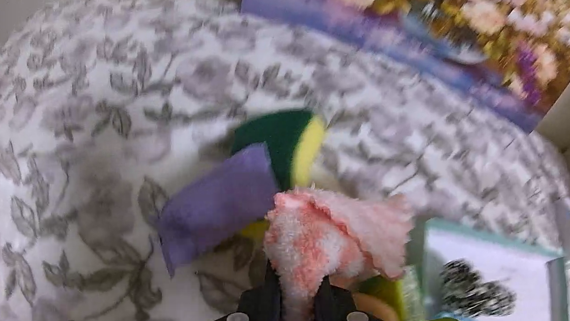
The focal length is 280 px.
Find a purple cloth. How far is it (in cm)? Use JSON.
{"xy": [233, 196], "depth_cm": 18.8}
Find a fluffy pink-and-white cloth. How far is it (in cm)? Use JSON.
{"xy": [322, 233], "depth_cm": 11.3}
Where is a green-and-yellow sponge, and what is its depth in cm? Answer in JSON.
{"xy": [292, 134], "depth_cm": 21.5}
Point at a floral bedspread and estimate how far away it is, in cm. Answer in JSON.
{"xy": [59, 155], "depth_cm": 20.1}
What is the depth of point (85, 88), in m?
0.247
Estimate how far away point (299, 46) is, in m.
0.347
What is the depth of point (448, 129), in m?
0.337
